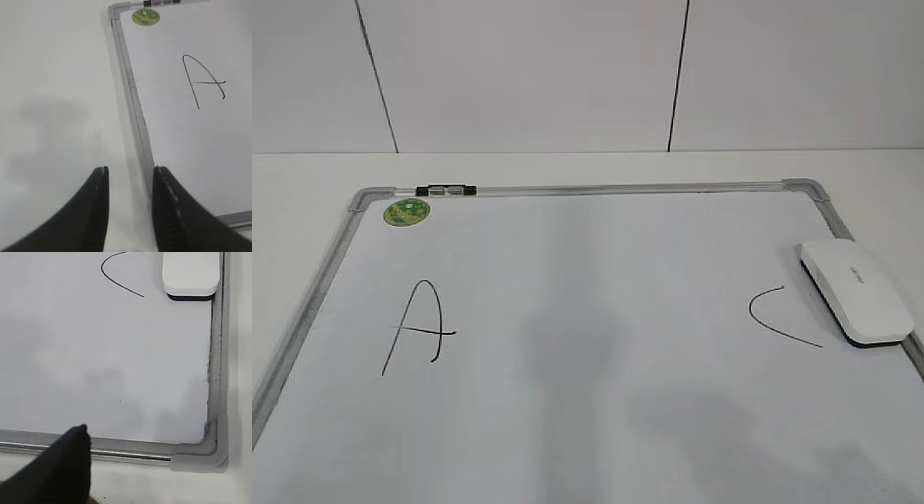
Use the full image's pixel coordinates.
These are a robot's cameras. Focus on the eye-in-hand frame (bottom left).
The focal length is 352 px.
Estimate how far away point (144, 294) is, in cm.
40.6
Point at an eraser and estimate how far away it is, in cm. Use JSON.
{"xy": [192, 253], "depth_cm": 43.2}
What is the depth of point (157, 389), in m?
0.34
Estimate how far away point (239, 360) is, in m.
0.37
